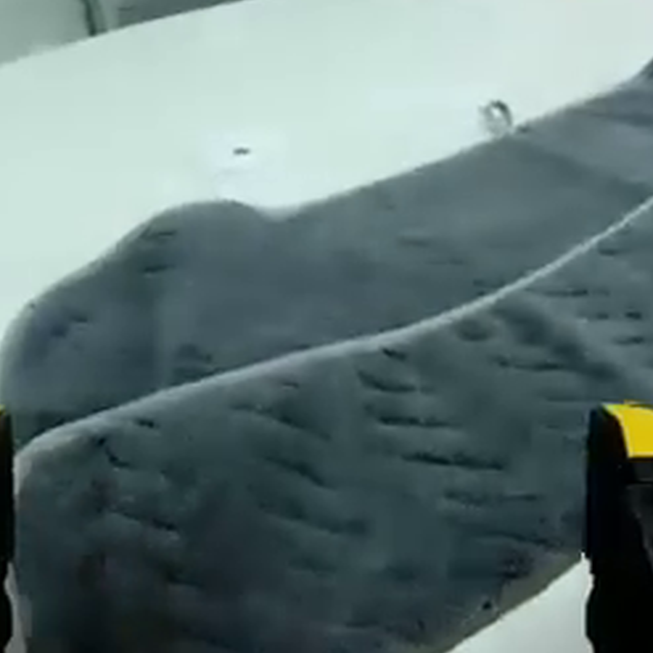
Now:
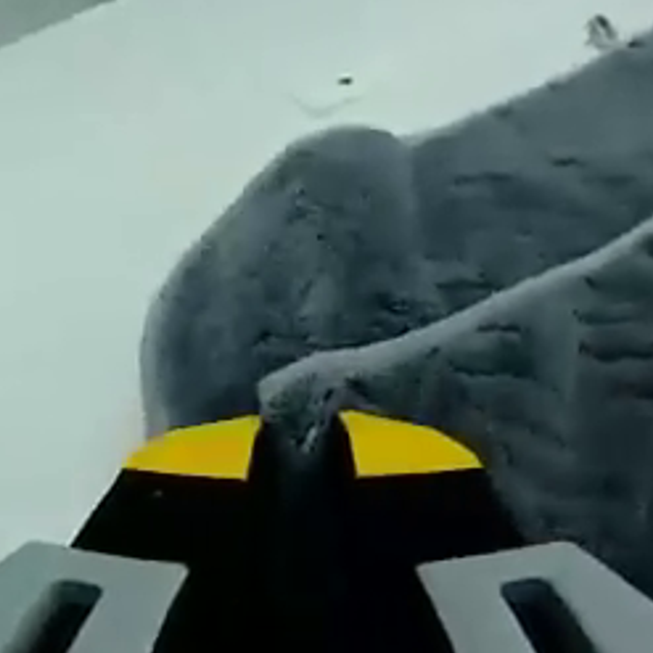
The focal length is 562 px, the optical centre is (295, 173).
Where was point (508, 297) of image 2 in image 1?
[304, 358]
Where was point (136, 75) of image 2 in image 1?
[70, 125]
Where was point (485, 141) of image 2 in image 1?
[346, 219]
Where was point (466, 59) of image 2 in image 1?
[360, 137]
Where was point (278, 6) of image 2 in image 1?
[212, 69]
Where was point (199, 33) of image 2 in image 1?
[135, 89]
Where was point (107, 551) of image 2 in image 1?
on the gripper
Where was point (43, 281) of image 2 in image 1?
out of view
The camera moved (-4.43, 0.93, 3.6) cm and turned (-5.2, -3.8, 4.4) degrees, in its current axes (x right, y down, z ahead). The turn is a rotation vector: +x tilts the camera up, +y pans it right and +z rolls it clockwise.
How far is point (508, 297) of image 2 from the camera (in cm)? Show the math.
Match in image 1: (304, 358)
Lens distortion: too large to triangulate
Depth ≈ 16.1 cm
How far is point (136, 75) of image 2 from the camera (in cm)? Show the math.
Match in image 1: (70, 125)
Lens distortion: too large to triangulate
Depth ≈ 47.6 cm
